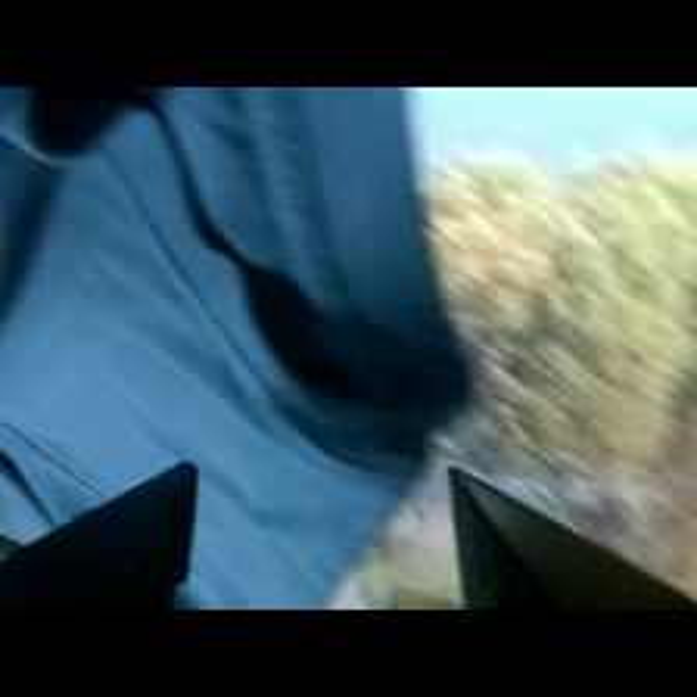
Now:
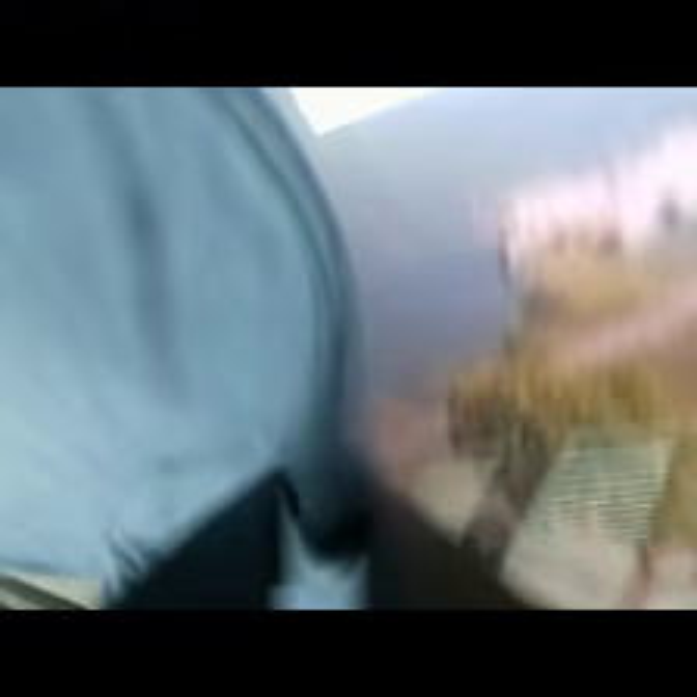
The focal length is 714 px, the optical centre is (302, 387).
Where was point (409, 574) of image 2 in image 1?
on the gripper
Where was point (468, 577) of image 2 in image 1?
on the gripper
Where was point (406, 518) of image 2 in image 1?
on the gripper
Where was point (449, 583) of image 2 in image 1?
on the gripper
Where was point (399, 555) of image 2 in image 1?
on the gripper
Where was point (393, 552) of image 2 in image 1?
on the gripper
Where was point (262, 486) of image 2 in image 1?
on the gripper
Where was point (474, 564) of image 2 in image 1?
on the gripper
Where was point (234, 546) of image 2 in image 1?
on the gripper
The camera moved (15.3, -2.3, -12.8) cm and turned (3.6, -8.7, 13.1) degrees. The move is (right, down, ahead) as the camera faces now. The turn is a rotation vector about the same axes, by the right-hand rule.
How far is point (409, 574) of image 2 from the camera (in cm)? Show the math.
In image 1: it moves with the camera, so can't triangulate
Depth by eye ≈ 11.3 cm
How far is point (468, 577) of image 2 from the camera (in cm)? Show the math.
In image 1: it moves with the camera, so can't triangulate
Depth by eye ≈ 10.7 cm
